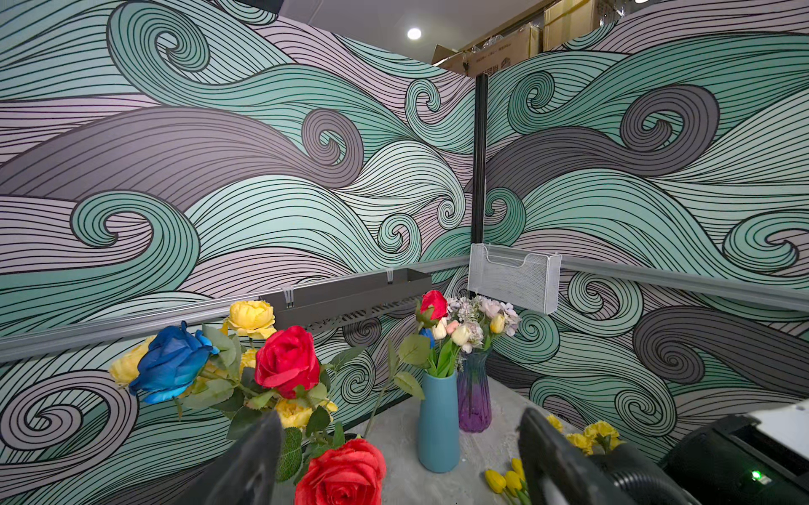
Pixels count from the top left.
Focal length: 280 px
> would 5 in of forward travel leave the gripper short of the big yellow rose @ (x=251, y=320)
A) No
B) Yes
B
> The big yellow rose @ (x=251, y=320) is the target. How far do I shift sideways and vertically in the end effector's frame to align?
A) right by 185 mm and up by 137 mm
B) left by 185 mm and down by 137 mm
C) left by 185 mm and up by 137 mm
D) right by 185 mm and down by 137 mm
B
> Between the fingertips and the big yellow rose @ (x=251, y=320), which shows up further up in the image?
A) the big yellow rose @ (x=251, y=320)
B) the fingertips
A
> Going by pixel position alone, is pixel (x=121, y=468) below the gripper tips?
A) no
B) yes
B
